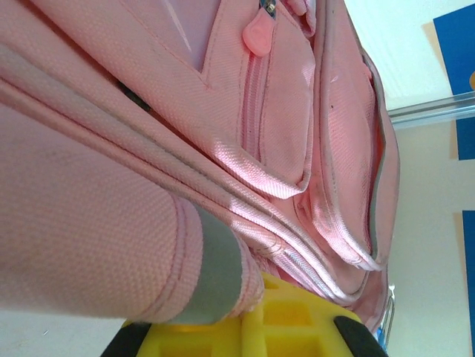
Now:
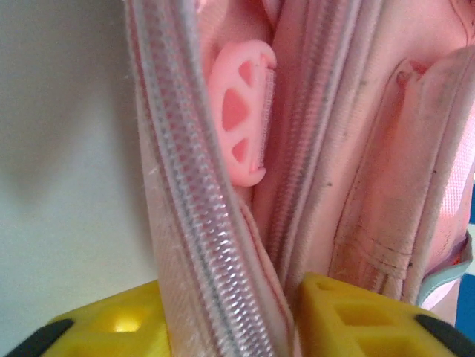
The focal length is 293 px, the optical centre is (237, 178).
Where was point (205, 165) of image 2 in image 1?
out of view
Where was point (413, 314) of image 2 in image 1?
on the gripper
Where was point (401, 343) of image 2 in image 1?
on the gripper
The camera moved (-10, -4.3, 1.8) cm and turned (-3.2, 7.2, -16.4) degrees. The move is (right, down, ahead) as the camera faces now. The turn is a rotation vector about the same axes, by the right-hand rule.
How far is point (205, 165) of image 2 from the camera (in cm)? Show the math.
Same point in image 1: out of view, so can't triangulate
Depth by eye ≈ 6.0 cm
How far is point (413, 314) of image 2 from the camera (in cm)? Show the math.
Same point in image 1: it moves with the camera, so can't triangulate
Depth by eye ≈ 6.4 cm
